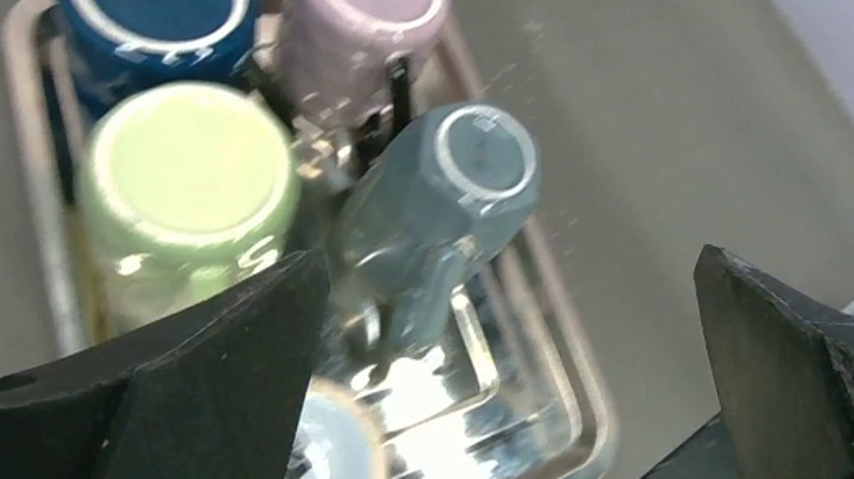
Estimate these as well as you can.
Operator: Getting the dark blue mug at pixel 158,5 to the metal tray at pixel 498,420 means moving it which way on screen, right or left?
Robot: right
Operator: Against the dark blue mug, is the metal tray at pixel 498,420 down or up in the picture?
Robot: down
